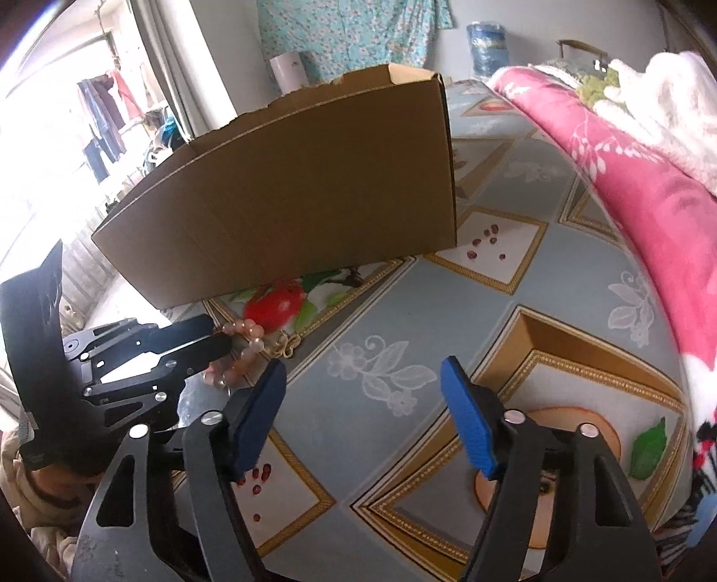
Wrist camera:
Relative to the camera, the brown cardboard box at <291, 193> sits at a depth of 146 mm.
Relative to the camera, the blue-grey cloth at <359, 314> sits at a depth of 171 mm.
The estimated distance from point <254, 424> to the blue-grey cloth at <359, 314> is 103 mm.
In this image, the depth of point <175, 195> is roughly 137 mm.
